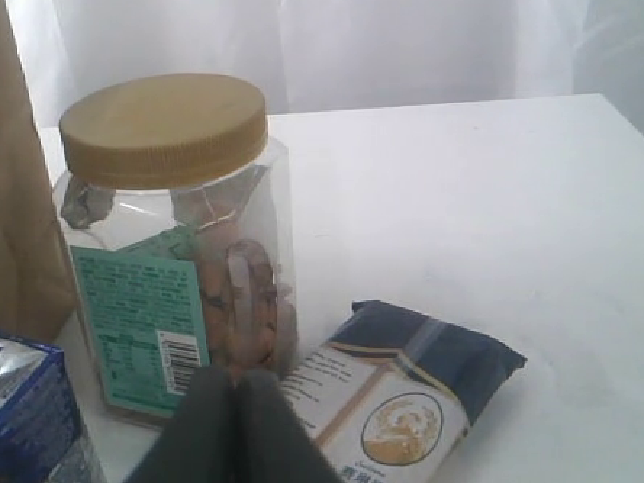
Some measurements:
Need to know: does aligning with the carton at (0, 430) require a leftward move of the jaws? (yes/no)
yes

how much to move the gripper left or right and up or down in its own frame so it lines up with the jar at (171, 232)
2.6 cm left, 4.1 cm down

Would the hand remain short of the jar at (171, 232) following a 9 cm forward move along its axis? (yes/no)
yes

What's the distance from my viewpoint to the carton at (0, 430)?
~25.5 cm

